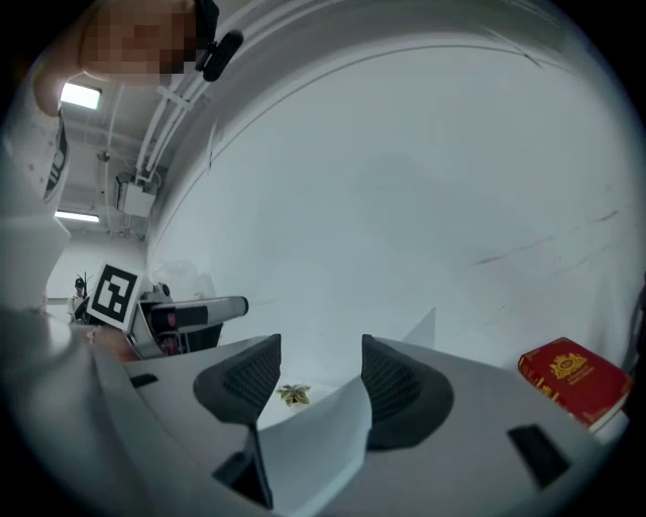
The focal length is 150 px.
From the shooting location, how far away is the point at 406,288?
1.180ft

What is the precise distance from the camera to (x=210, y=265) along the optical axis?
77.8 cm

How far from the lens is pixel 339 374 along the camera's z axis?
0.42 m

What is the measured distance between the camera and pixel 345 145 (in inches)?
17.88

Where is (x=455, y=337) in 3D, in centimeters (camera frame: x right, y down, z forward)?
(33.9, 19.8, 28.9)

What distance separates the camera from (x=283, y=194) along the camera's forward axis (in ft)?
1.83

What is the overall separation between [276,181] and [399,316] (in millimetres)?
657

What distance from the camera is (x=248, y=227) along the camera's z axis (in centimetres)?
63.3

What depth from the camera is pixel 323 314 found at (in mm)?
458

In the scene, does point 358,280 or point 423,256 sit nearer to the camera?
point 423,256

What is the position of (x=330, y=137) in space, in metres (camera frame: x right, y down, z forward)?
(0.030, -0.460, 0.481)

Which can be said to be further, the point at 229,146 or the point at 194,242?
the point at 194,242

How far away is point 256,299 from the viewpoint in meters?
0.59

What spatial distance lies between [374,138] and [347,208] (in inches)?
10.46

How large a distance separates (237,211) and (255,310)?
483 millimetres

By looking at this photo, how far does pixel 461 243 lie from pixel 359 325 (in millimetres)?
348

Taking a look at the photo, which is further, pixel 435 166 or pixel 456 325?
pixel 435 166

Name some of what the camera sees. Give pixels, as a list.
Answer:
- pale lid panel (314, 444)
